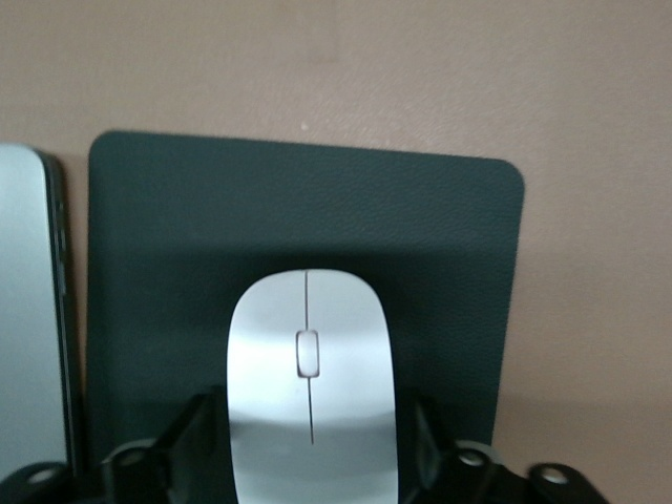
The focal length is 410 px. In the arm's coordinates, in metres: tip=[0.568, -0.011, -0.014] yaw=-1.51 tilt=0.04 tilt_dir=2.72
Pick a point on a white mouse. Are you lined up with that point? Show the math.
White mouse: at (310, 378)
Spot straight below the gripper: (313, 410)
Error right in the picture ≈ 0.003 m
Error up in the picture ≈ 0.027 m
Picture right, in the arm's axes = (cos(yaw), sin(yaw)) = (cos(-1.51), sin(-1.51)) = (0.061, -0.998)
Picture up, in the arm's axes = (-sin(yaw), cos(yaw)) = (0.998, 0.061)
Move = error right × picture right + error up × picture up = 0.003 × (0.061, -0.998) + 0.027 × (0.998, 0.061) = (0.027, -0.001) m
Target = tip + move = (0.568, -0.011) + (0.027, -0.001) = (0.595, -0.012) m
Distance to move = √(0.027² + (-0.001)²) = 0.027 m
Lined up (within 0.02 m)? 0.027 ≥ 0.02, so no
